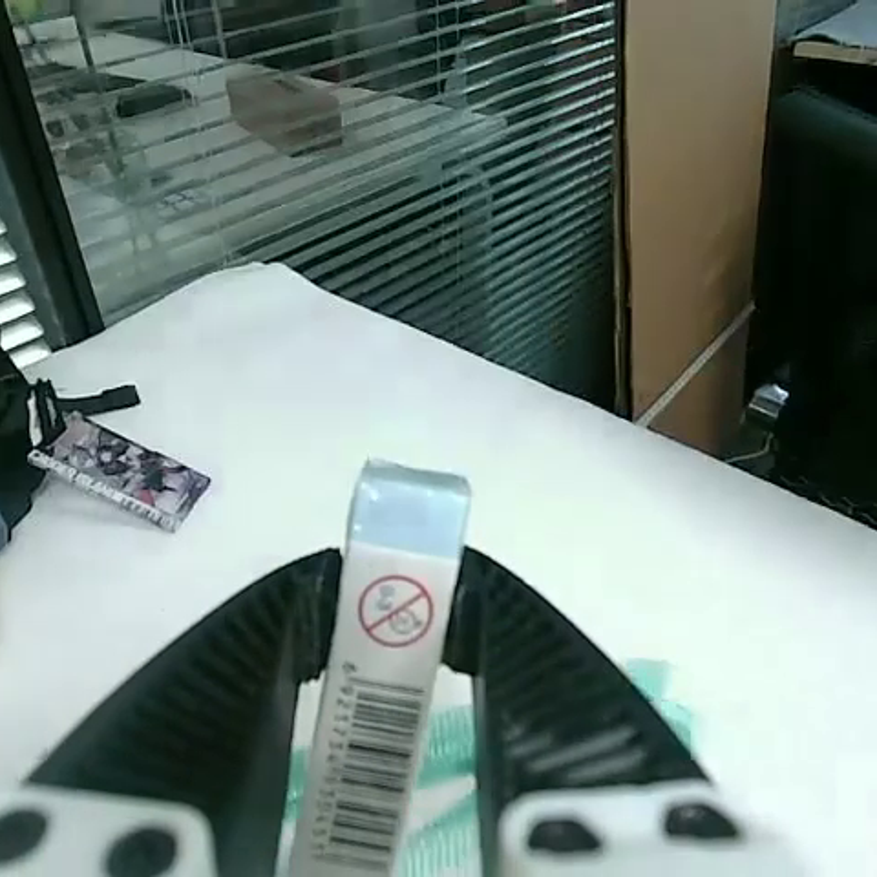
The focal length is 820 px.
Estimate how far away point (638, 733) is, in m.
0.095
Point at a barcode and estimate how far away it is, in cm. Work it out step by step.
Position in the image: (371, 775)
Opposite edges: (336, 768), (407, 782)
Apparent span = sqrt((407 - 336)**2 + (782 - 768)**2) = 72 px
Actual span ~ 1.2 cm
Depth = focal length * actual span / apparent span = 820 * 1.2 / 72 = 13.7 cm
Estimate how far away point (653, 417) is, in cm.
131.3
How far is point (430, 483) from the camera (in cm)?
13.1
